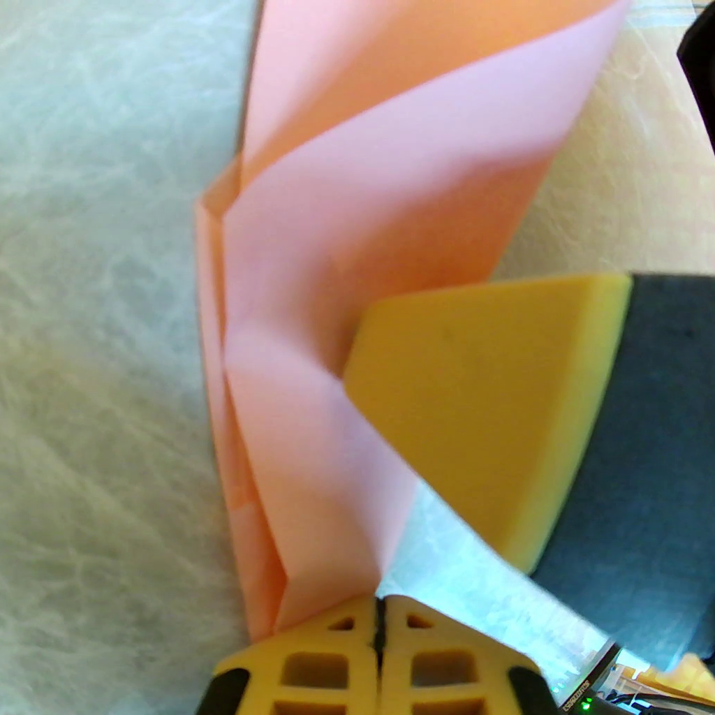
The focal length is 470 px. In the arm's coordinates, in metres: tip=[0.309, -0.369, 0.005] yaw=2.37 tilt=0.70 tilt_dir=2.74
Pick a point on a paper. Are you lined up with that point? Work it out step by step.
Paper: pixel (404, 130)
Spot straight below the gripper: (339, 591)
Gap right in the picture: about 0.007 m
Gap up in the picture: about 0.089 m
Picture right, in the arm's axes = (cos(yaw), sin(yaw)) = (cos(2.37), sin(2.37)) = (-0.717, 0.697)
Picture up, in the arm's axes = (-sin(yaw), cos(yaw)) = (-0.697, -0.717)
Move = gap right * picture right + gap up * picture up = 0.007 * (-0.717, 0.697) + 0.089 * (-0.697, -0.717) = (-0.067, -0.059) m
New position = tip + move = (0.309, -0.369) + (-0.067, -0.059) = (0.242, -0.428) m
Distance to move = sqrt((-0.067)^2 + (-0.059)^2) = 0.089 m
Lined up (within 0.02 m)? 0.089 >= 0.02, so no
